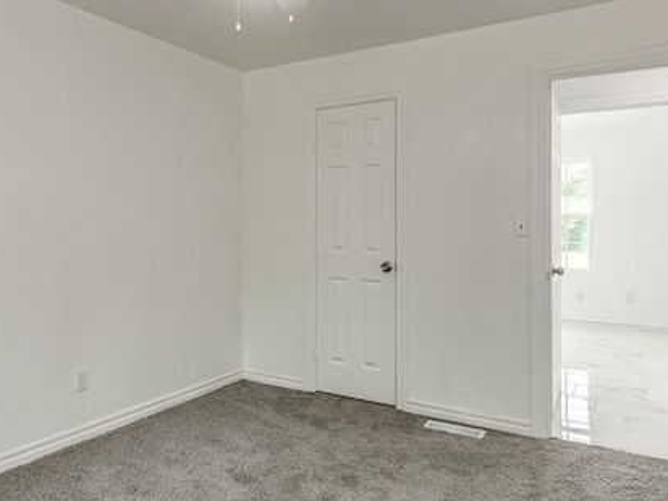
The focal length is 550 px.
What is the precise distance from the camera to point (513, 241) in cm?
336

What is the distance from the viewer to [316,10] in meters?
2.95

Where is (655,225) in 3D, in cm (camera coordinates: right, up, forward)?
(373, 32, 693)

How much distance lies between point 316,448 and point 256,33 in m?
2.43

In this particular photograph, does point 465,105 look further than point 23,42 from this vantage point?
Yes

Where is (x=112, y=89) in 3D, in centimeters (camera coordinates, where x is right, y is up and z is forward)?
(-131, 95, 310)

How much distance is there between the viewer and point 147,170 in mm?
3373

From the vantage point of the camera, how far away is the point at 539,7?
3.05 m

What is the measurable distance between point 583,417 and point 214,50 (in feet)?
11.1

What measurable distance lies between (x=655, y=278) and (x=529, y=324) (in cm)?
445

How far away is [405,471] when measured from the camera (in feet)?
9.29

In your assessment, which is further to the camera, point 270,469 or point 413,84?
point 413,84

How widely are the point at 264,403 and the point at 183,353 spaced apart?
635 millimetres

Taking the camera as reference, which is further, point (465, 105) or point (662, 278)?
point (662, 278)

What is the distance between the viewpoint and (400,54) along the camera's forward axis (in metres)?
3.60

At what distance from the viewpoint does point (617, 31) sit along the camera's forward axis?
9.96ft

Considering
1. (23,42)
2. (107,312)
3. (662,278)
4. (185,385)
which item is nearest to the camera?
(23,42)

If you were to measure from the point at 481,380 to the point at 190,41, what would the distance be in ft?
9.10

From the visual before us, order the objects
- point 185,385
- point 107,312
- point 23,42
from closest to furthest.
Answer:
point 23,42, point 107,312, point 185,385

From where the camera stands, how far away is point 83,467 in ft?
8.86

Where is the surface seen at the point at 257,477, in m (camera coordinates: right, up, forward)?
(-0.37, -1.06, 2.69)

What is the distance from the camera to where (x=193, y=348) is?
380 cm

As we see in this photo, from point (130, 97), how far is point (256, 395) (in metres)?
2.17
